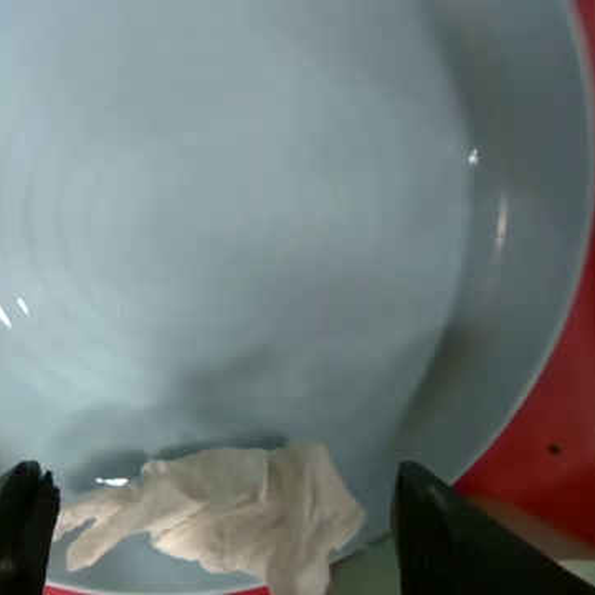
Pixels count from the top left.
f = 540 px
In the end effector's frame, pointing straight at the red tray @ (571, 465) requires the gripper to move down.
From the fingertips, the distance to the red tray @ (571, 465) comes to 13cm.
